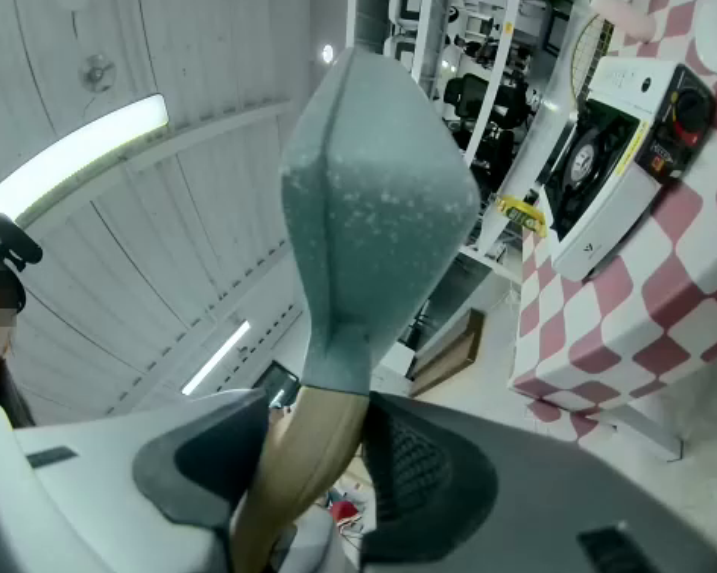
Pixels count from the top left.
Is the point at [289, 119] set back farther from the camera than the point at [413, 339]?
No.

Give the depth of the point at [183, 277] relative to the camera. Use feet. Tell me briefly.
The depth is 5.9 feet.

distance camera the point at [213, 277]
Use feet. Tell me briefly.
Roughly 7.2 feet.

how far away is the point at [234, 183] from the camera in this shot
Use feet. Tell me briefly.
I'd estimate 6.2 feet.

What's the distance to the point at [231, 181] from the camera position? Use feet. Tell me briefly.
I'd say 6.0 feet.

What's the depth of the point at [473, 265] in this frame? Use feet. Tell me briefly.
Roughly 13.1 feet.

